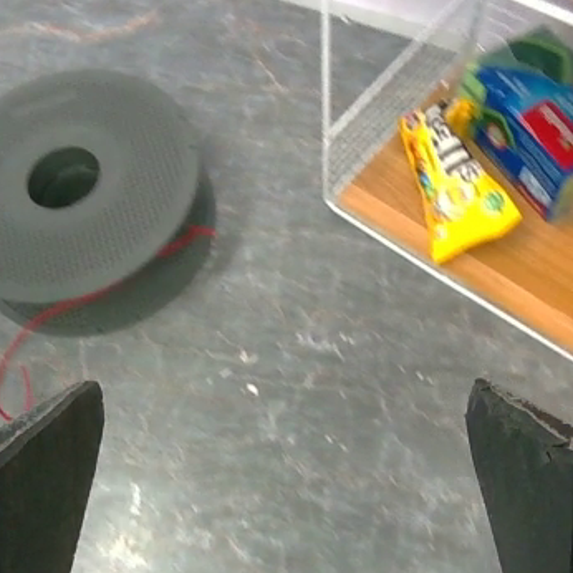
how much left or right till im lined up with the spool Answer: 6.7 inches to the left
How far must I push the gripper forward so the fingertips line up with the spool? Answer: about 12.3 inches
